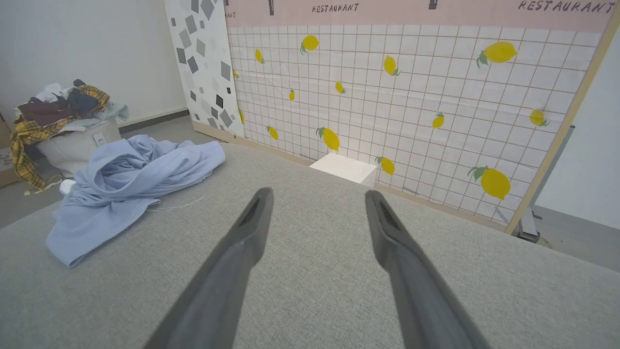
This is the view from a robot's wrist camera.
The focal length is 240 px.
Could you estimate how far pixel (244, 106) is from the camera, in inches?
49.6 in
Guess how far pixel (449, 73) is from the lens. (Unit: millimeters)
679 mm
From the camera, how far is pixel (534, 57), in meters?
0.559 m
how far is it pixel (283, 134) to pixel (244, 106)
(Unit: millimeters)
281 mm
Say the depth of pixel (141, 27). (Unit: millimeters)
1583 mm
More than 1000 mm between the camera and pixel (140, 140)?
no
